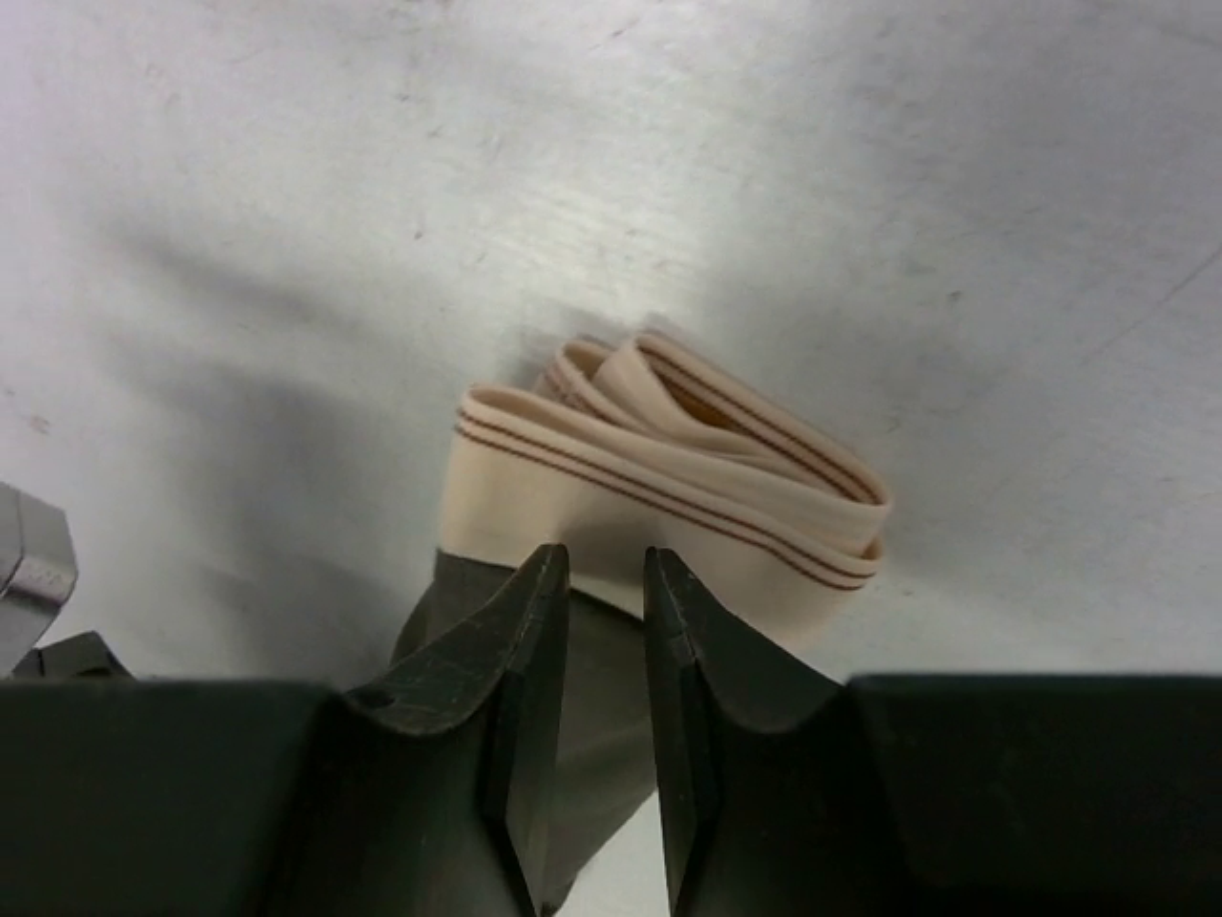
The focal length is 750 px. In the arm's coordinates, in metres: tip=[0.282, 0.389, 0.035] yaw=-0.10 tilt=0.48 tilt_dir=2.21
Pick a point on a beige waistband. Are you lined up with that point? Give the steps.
Beige waistband: at (634, 449)
Going straight down, the gripper lands at: (598, 539)
Offset right in the picture: about 0.005 m
Offset up in the picture: about 0.021 m
Picture right, in the arm's axes = (cos(yaw), sin(yaw)) = (cos(-0.10), sin(-0.10)) = (0.995, -0.100)
Picture up, in the arm's axes = (-sin(yaw), cos(yaw)) = (0.100, 0.995)
Move = offset right * picture right + offset up * picture up = 0.005 * (0.995, -0.100) + 0.021 * (0.100, 0.995) = (0.007, 0.020) m
New position = tip + move = (0.282, 0.389) + (0.007, 0.020) = (0.289, 0.409) m
Length of the move = sqrt(0.007^2 + 0.020^2) = 0.021 m
Lined up (within 0.02 m)? 0.021 >= 0.02, so no
